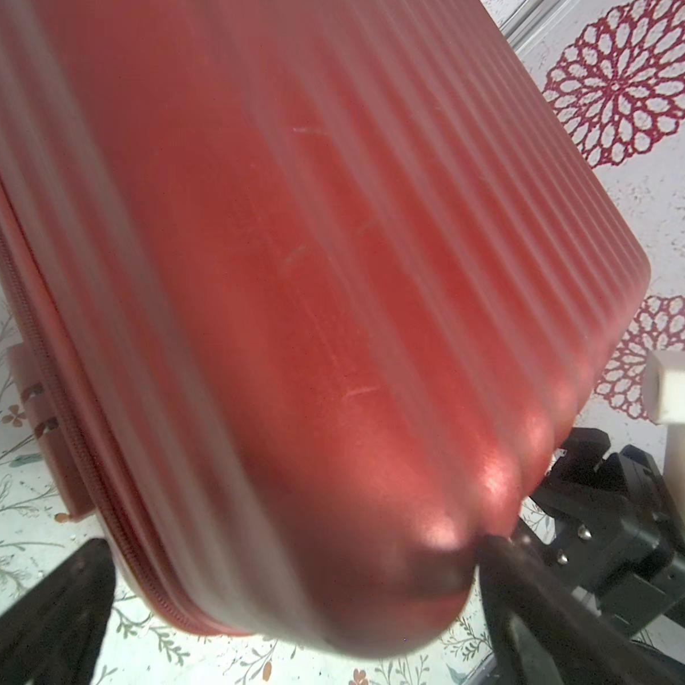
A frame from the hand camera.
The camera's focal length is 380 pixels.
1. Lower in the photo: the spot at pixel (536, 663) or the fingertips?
the spot at pixel (536, 663)
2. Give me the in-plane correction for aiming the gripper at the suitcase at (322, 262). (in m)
0.004 right and 0.062 up
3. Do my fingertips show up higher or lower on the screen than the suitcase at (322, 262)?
lower
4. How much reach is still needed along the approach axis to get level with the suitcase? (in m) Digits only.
0.026
